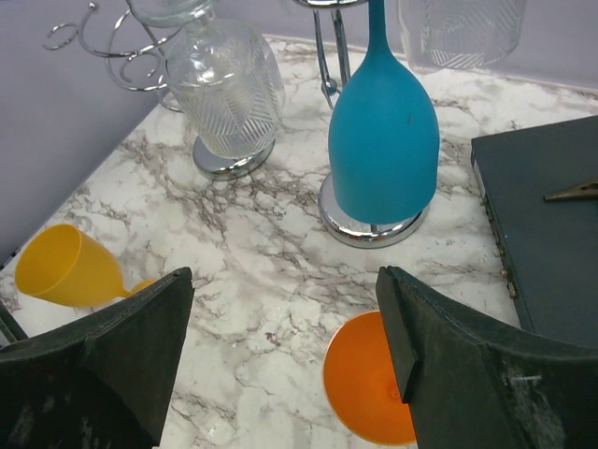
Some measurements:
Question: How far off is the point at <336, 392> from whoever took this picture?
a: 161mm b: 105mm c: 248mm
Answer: c

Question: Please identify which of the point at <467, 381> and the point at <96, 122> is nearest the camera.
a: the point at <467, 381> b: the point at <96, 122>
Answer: a

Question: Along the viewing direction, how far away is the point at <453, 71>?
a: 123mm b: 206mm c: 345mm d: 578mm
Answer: d

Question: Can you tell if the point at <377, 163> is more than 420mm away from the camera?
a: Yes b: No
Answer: b

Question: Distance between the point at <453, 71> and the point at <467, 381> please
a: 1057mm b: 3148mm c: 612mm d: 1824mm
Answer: c

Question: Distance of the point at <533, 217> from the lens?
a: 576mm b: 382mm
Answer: b

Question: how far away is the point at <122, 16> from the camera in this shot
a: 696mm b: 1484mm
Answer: a

